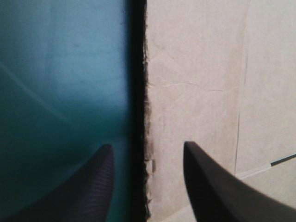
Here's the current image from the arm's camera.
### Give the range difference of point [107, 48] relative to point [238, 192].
2.1 in

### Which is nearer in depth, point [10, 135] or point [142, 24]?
point [10, 135]

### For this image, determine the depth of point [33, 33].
4.2 in

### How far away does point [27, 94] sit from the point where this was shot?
4.3 in

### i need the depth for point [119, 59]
5.1 in

